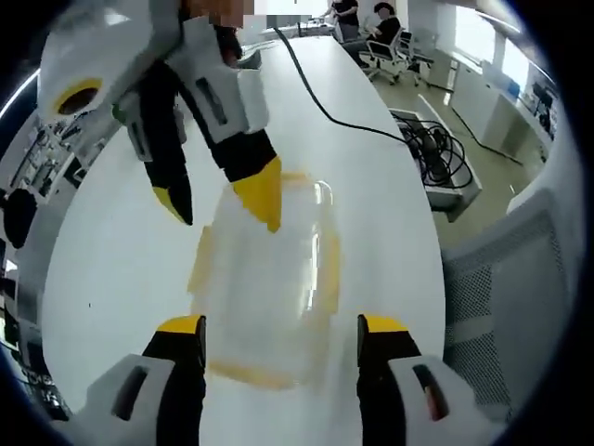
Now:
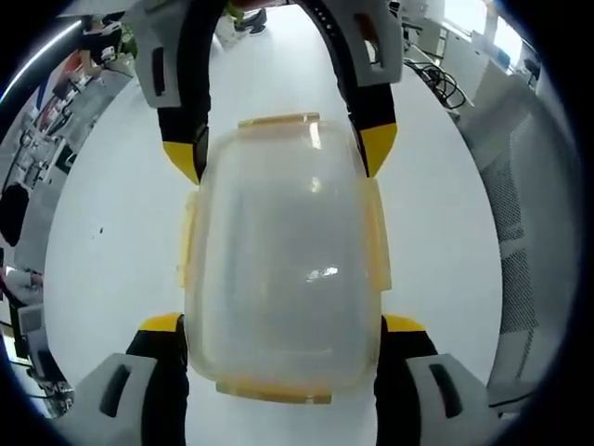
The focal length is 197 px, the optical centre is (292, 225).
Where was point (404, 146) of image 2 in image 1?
[350, 308]
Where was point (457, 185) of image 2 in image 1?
hidden
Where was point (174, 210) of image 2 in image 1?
[143, 319]
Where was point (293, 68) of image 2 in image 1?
hidden
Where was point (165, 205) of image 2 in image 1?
[137, 311]
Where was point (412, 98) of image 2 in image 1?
[394, 214]
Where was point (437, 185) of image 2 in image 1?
hidden
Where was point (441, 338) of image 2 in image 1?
out of view
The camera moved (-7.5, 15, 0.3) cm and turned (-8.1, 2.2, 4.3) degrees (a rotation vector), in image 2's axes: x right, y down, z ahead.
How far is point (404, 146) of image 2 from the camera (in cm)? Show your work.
Same point in image 1: (350, 308)
Lens distortion: too large to triangulate
Depth by eye ~ 19.5 cm
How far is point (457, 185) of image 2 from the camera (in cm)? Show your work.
Same point in image 1: hidden, so can't triangulate
Depth by eye ~ 16.8 cm
